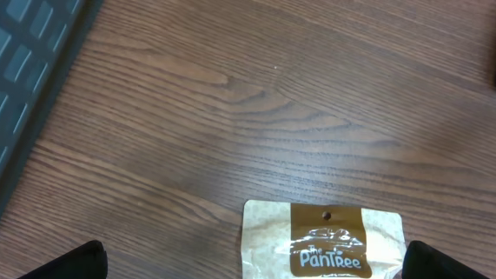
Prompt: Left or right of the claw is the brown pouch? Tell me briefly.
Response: The brown pouch lies to the gripper's right.

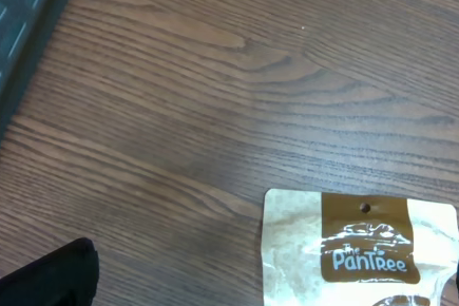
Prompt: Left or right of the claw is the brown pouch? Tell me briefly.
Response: The brown pouch lies to the gripper's right.

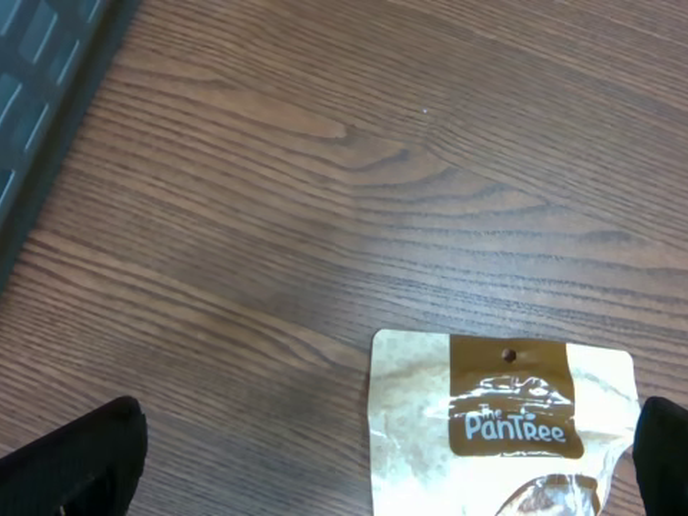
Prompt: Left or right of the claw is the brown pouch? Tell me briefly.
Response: The brown pouch lies to the gripper's right.

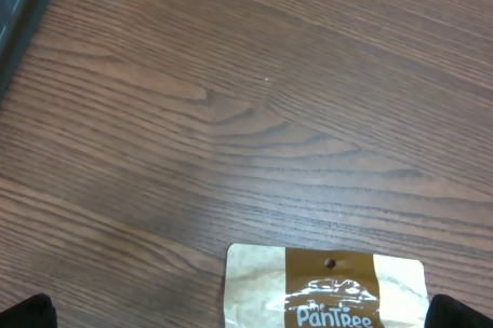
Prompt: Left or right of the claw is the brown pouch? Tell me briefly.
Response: The brown pouch lies to the gripper's right.

